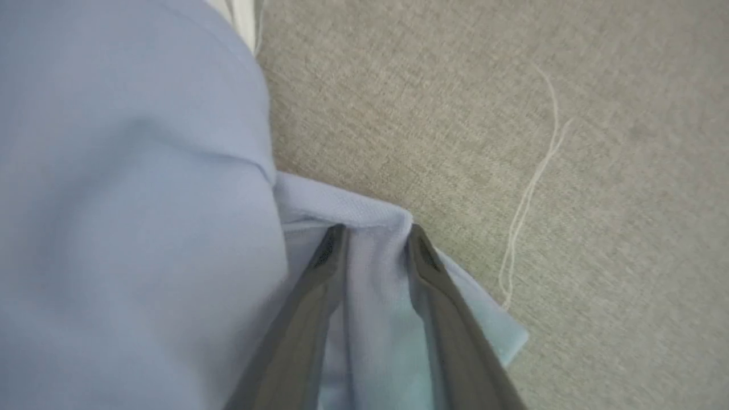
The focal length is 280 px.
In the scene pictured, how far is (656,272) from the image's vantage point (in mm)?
104

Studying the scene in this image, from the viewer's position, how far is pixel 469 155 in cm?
9.7

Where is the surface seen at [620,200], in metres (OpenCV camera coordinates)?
(0.096, -0.001, 0.103)

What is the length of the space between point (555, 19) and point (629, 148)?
0.185ft

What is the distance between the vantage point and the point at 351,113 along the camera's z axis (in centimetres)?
9.7

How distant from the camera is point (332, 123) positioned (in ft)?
0.319

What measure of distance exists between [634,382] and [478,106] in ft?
0.398

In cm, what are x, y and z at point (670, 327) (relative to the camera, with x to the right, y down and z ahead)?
(12.1, 4.9, 10.5)

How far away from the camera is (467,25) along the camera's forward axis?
0.320 ft

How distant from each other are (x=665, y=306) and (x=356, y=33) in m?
0.156

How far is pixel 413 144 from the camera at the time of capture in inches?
3.82

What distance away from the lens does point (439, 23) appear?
97 millimetres

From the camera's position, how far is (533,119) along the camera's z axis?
0.099m

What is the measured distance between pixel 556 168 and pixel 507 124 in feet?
0.078
